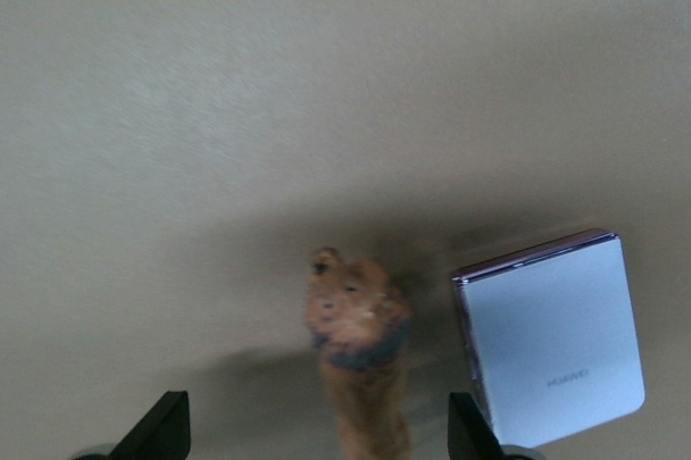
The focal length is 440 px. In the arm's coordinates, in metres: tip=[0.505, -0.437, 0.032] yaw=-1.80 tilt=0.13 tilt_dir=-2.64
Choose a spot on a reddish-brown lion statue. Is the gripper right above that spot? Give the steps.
Reddish-brown lion statue: at (363, 378)
Going straight down, the gripper lands at: (317, 356)
Gap right in the image ≈ 0.015 m
Gap up in the image ≈ 0.017 m, ignoring height (the point only appears below the landing spot because of the viewpoint)
Image right, in the arm's axes = (cos(yaw), sin(yaw)) = (cos(-1.80), sin(-1.80)) = (-0.227, -0.974)
Image up, in the arm's axes = (-sin(yaw), cos(yaw)) = (0.974, -0.227)
Move = gap right × image right + gap up × image up = 0.015 × (-0.227, -0.974) + 0.017 × (0.974, -0.227) = (0.013, -0.018) m
Goal = tip + move = (0.505, -0.437) + (0.013, -0.018) = (0.518, -0.455) m
Length of the move = √(0.013² + (-0.018)²) = 0.022 m
Lined up (within 0.02 m)? 0.022 ≥ 0.02, so no
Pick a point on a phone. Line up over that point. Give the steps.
Phone: at (554, 340)
Going straight down, the gripper lands at: (317, 356)
Gap right in the image ≈ 0.105 m
Gap up in the image ≈ 0.007 m
Image right, in the arm's axes = (cos(yaw), sin(yaw)) = (cos(-1.80), sin(-1.80)) = (-0.227, -0.974)
Image up, in the arm's axes = (-sin(yaw), cos(yaw)) = (0.974, -0.227)
Move = gap right × image right + gap up × image up = 0.105 × (-0.227, -0.974) + 0.007 × (0.974, -0.227) = (-0.017, -0.104) m
Goal = tip + move = (0.505, -0.437) + (-0.017, -0.104) = (0.488, -0.541) m
Length of the move = √((-0.017)² + (-0.104)²) = 0.105 m
Lined up before moving (within 0.02 m)? 0.105 ≥ 0.02, so no
